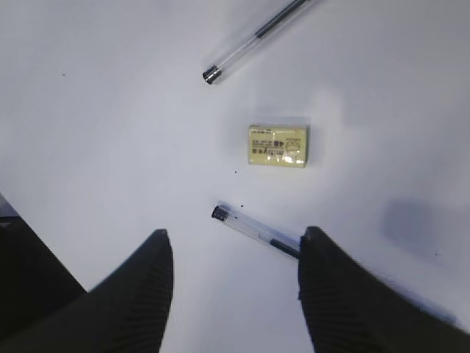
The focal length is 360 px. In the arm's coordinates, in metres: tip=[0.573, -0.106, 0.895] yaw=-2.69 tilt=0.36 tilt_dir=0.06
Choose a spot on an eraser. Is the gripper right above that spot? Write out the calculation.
Eraser: at (277, 145)
Going straight down, the gripper lands at: (280, 166)
Offset right in the image ≈ -0.002 m
Offset up in the image ≈ 0.011 m
Image right, in the arm's axes = (cos(yaw), sin(yaw)) = (cos(-2.69), sin(-2.69)) = (-0.900, -0.436)
Image up, in the arm's axes = (-sin(yaw), cos(yaw)) = (0.436, -0.900)
Move = offset right * image right + offset up * image up = -0.002 * (-0.900, -0.436) + 0.011 * (0.436, -0.900) = (0.007, -0.009) m
New position = tip + move = (0.573, -0.106) + (0.007, -0.009) = (0.580, -0.115) m
Distance to move = sqrt(0.007^2 + (-0.009)^2) = 0.011 m
Lined up (within 0.02 m)? 0.011 < 0.02, so yes
